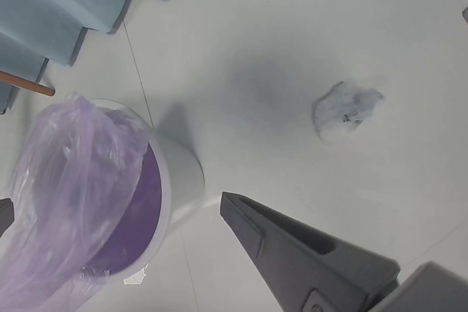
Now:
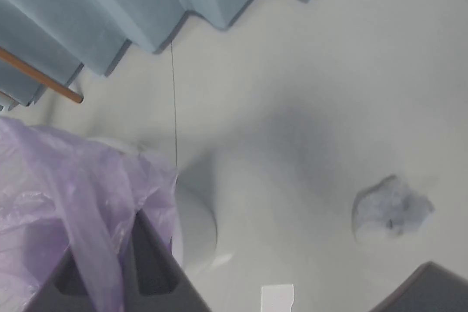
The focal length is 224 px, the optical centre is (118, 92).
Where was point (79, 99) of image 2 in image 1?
[51, 92]
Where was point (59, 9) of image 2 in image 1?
[16, 12]
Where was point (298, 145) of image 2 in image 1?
[251, 78]
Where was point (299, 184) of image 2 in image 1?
[260, 109]
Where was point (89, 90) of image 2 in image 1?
[58, 81]
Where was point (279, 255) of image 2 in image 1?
[261, 173]
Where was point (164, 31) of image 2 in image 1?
[114, 12]
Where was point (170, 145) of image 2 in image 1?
[142, 108]
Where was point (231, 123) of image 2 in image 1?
[190, 75]
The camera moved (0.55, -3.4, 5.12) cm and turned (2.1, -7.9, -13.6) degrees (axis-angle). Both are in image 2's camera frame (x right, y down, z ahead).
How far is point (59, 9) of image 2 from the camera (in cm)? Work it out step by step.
Same point in image 1: (16, 12)
Lens distortion: too large to triangulate
Estimated depth ≈ 51.2 cm
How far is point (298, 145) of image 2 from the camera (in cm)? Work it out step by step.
Same point in image 1: (251, 78)
Lens distortion: too large to triangulate
Estimated depth ≈ 30.2 cm
